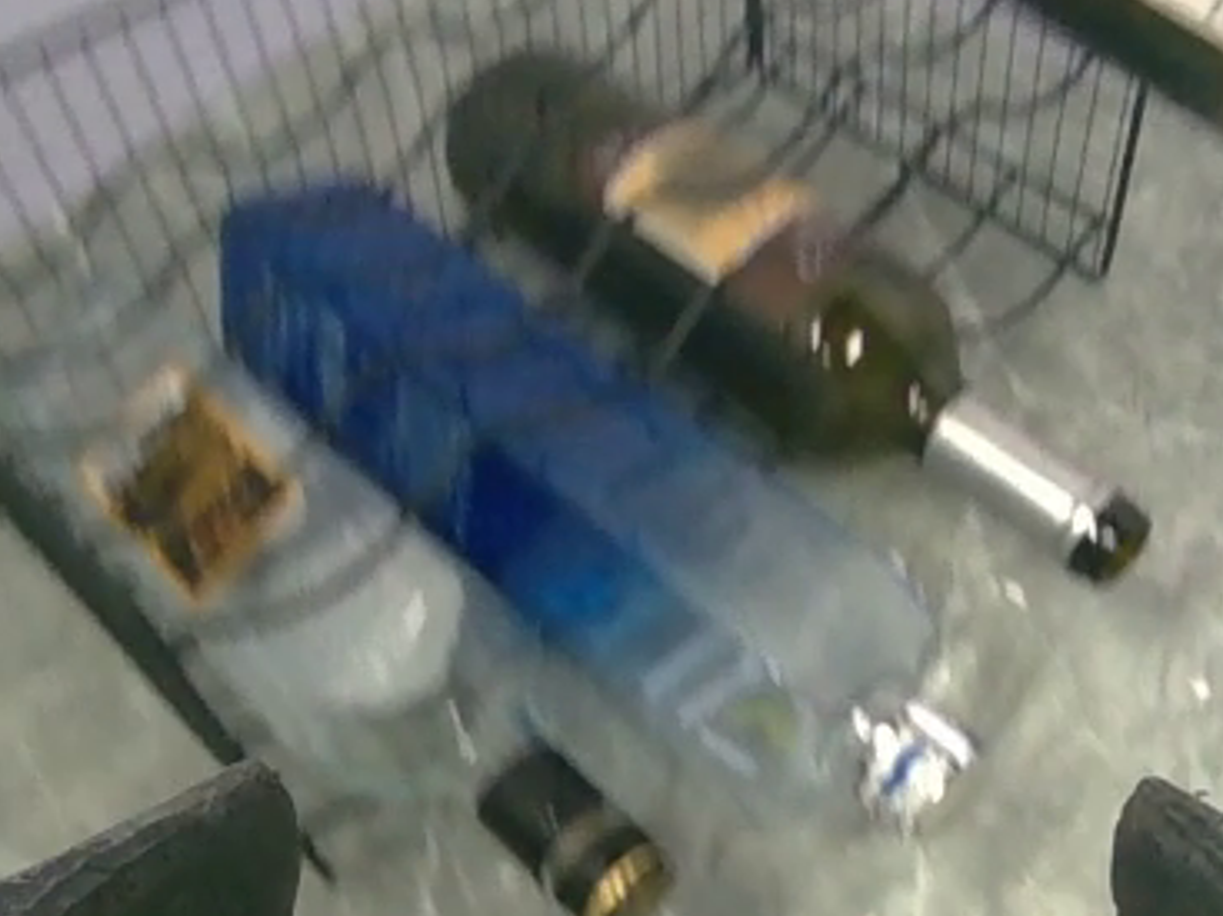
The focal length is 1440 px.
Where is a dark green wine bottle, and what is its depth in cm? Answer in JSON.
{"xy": [698, 238], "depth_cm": 46.2}
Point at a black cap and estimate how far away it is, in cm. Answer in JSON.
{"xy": [591, 854], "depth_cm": 35.8}
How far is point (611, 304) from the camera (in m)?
0.488
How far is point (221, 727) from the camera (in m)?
0.422
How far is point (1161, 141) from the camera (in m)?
0.610
